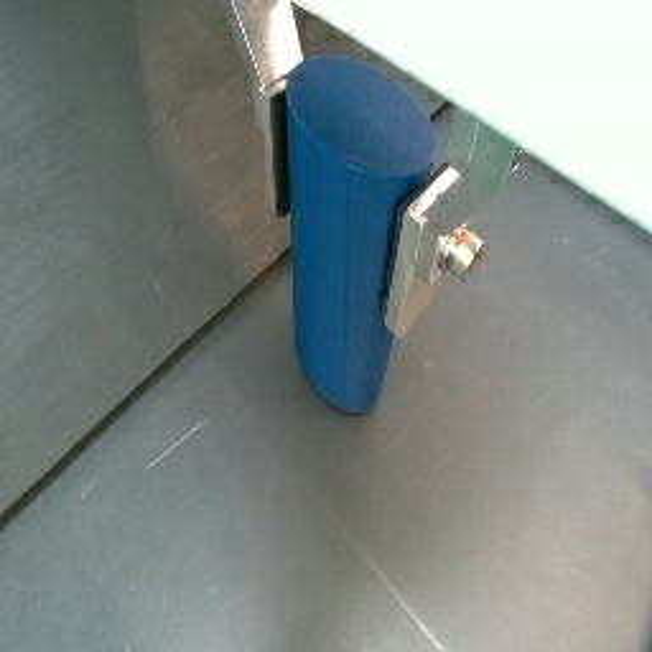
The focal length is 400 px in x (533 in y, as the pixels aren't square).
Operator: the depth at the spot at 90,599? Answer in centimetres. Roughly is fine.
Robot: 15
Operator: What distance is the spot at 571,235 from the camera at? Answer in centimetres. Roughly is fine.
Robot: 25
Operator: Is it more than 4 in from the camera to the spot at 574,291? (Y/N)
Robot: Y.
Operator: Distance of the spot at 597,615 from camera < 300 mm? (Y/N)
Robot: Y.
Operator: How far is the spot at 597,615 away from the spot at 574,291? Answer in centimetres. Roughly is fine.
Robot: 13
